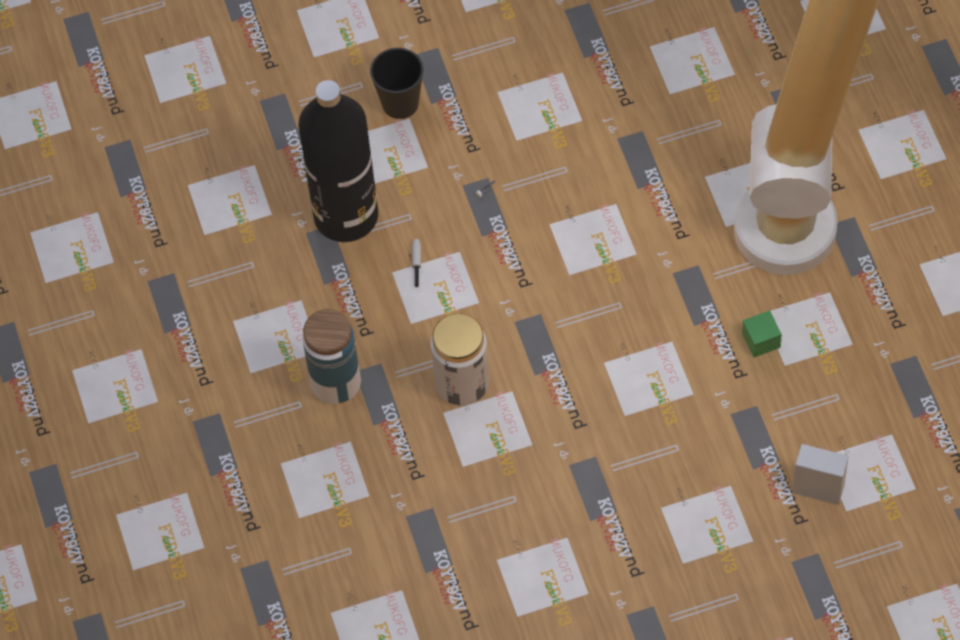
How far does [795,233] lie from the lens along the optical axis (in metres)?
4.295

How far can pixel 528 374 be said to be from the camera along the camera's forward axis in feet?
14.048

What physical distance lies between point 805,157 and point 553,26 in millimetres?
552

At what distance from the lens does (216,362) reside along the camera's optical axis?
430.8 centimetres

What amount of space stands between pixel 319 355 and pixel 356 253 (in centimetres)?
26.1

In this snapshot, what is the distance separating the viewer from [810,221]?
429.2cm

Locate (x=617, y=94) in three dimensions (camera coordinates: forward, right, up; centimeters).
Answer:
(447.8, 18.7, 30.7)

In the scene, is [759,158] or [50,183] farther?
[50,183]

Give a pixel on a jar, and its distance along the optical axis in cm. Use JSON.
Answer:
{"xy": [331, 356], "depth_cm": 415.5}

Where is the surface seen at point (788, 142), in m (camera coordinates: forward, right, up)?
(4.101, 0.385, 0.222)

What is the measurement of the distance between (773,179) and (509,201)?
0.423 meters

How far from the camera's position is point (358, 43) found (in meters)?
4.533

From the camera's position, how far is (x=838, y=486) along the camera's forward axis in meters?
4.130

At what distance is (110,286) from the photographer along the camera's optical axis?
14.328 ft

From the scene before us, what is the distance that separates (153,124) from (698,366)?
2.710ft

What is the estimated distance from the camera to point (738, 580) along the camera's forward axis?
162.74 inches

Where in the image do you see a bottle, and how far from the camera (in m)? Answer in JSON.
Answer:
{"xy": [338, 165], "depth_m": 4.210}

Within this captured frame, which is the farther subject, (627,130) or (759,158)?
(627,130)
